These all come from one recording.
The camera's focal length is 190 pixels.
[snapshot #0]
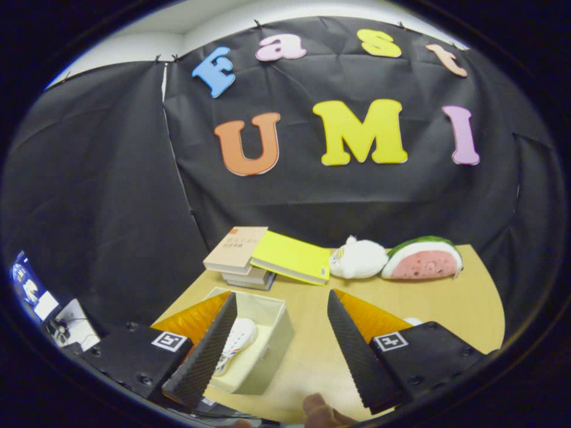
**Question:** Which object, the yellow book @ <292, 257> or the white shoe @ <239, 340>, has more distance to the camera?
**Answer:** the yellow book

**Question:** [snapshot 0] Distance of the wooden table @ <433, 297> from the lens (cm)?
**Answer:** 39.7 cm

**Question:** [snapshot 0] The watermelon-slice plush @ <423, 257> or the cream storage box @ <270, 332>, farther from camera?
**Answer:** the watermelon-slice plush

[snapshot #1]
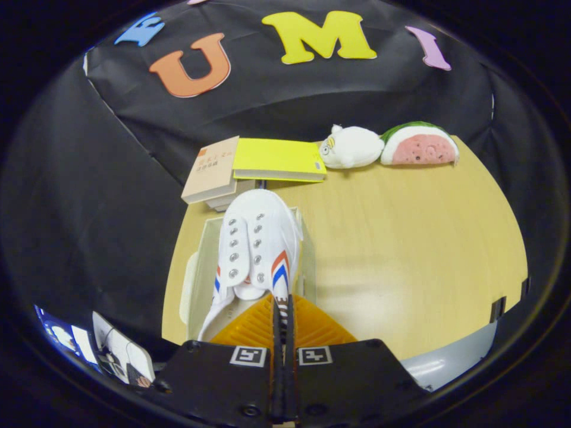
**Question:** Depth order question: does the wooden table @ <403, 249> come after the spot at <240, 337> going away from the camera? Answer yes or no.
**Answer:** yes

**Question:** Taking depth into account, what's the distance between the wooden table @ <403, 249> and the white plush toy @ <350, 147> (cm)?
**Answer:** 33.6 cm

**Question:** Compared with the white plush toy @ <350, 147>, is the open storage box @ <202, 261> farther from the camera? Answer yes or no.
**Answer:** no

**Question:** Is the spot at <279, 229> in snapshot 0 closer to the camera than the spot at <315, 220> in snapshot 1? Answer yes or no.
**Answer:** no

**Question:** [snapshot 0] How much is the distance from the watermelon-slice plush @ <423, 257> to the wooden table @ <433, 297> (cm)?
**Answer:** 16.2 cm

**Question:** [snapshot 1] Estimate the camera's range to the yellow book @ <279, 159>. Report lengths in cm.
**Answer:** 52.7 cm

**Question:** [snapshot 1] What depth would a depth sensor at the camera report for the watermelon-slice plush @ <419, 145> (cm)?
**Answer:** 42.1 cm

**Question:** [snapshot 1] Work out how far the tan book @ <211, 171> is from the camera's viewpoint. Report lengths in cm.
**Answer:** 51.6 cm

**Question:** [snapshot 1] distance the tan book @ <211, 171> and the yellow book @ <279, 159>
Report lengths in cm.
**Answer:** 20.2 cm

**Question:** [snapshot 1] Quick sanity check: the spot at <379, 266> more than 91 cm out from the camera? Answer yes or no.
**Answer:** no

